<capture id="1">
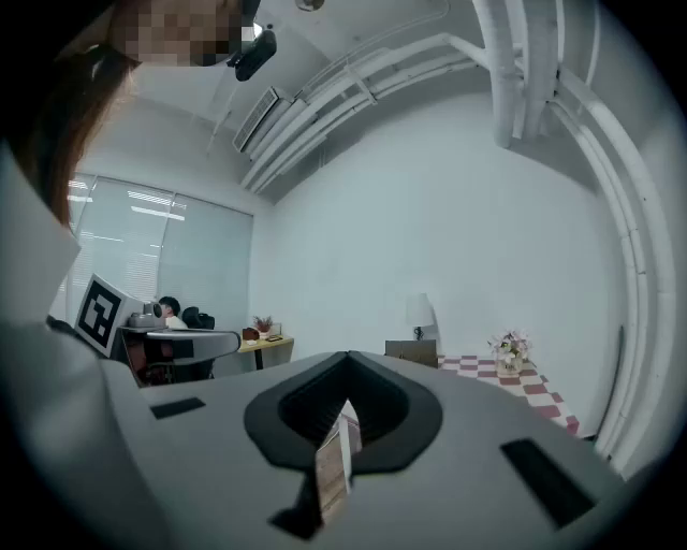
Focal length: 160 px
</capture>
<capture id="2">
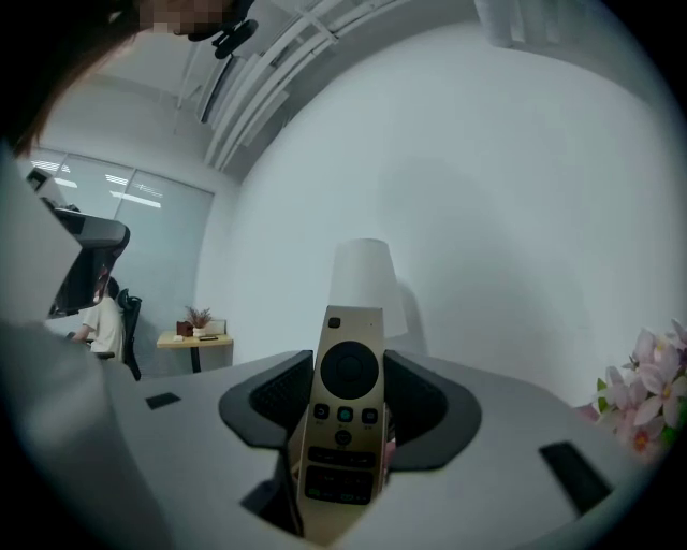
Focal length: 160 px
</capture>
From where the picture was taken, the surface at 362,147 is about 527 millimetres away.
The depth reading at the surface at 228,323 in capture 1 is 1650 millimetres.
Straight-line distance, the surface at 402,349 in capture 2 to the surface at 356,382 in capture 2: 313 millimetres.
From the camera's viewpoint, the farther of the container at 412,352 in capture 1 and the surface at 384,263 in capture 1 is the surface at 384,263 in capture 1.
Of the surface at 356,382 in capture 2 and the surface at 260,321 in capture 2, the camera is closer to the surface at 356,382 in capture 2.
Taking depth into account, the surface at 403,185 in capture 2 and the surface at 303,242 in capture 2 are 437 millimetres apart.
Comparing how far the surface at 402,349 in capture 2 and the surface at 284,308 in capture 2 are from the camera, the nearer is the surface at 402,349 in capture 2.
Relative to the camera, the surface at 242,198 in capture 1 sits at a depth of 1965 millimetres.
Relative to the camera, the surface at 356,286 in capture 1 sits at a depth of 1246 millimetres.
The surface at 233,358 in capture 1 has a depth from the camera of 1576 millimetres.
